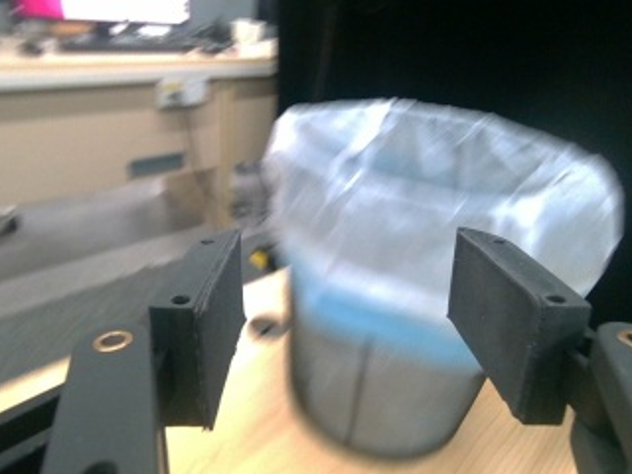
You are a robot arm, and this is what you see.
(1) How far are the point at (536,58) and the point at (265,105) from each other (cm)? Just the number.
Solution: 100.0
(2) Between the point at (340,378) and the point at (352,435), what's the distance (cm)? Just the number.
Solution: 6.6
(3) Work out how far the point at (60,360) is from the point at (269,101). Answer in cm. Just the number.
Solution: 117.2
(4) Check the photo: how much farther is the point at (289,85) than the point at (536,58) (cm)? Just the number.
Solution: 37.7
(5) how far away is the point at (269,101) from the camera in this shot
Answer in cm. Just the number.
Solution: 172.2
